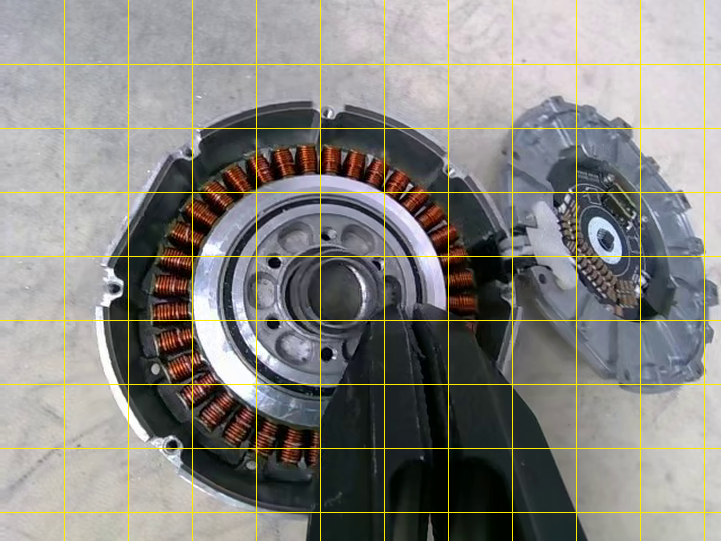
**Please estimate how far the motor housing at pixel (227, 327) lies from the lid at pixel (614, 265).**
0.103 m

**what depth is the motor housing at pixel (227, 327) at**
0.093 m

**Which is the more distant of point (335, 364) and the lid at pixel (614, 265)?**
the lid at pixel (614, 265)

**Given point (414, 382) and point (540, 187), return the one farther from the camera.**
point (540, 187)

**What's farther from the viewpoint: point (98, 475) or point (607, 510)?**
point (607, 510)

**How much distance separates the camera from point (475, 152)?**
0.135 m

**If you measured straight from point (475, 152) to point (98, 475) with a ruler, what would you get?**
0.129 m

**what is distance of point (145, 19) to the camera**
0.118 m

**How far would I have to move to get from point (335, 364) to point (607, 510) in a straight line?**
0.096 m

